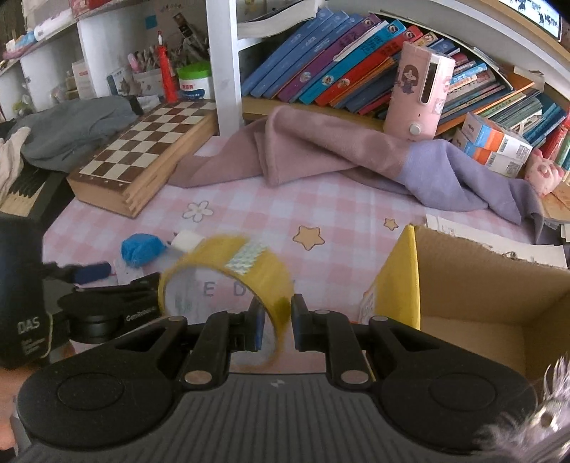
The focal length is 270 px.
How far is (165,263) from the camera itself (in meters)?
0.273

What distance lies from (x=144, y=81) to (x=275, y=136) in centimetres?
46.3

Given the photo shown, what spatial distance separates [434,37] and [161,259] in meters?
0.519

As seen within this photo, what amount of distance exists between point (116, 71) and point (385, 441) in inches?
32.18

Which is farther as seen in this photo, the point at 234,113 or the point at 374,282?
the point at 234,113

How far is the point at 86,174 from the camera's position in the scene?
312mm

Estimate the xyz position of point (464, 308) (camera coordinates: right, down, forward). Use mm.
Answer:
(187, 70, 208)

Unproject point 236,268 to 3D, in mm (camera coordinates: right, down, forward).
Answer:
(-18, 14, 122)

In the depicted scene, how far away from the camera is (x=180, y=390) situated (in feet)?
0.168

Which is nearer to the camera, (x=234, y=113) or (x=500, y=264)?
(x=500, y=264)

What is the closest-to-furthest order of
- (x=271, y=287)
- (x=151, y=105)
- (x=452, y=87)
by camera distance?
(x=271, y=287) → (x=452, y=87) → (x=151, y=105)

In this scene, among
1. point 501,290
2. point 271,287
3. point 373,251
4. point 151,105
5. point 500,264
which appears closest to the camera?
point 271,287

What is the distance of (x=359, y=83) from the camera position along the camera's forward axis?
391mm

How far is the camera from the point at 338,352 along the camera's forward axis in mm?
67

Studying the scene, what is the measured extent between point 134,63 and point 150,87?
0.090 meters

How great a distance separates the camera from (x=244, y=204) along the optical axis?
33.9cm

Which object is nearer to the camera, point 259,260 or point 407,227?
point 259,260

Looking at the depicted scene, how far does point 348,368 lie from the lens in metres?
0.059

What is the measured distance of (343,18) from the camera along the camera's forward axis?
31.2 cm

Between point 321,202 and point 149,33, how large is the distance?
0.745 m

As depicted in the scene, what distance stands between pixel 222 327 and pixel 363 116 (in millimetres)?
464

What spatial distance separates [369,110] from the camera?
423 mm

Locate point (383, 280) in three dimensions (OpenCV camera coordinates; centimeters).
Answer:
(8.0, 3.2, 18.4)
